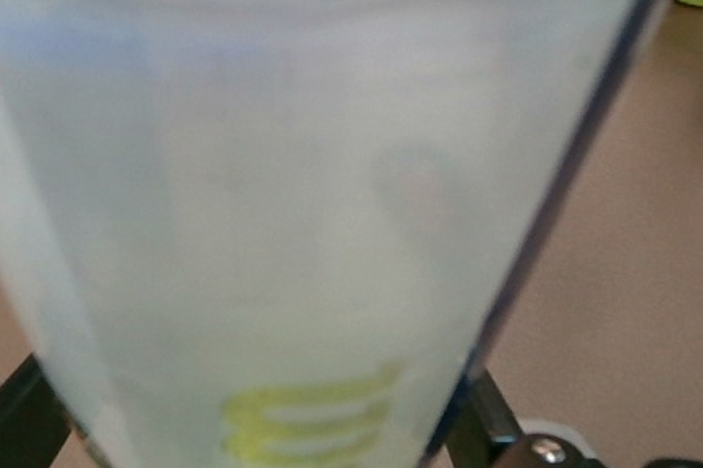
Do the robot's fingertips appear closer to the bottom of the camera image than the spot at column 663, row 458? no
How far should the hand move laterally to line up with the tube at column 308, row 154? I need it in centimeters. right by 1.3
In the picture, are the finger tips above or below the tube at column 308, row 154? below
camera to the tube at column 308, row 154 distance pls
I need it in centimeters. 14.3
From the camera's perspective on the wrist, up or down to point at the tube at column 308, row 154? up
